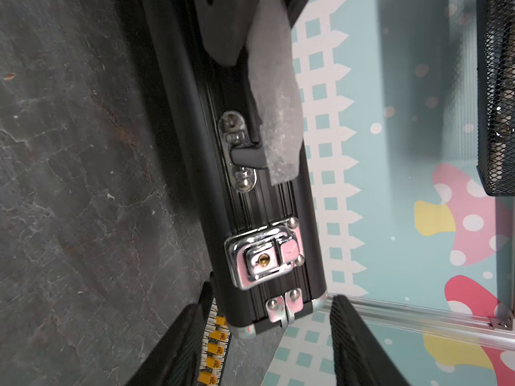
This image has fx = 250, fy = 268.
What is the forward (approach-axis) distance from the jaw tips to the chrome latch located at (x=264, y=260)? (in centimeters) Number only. 3.3
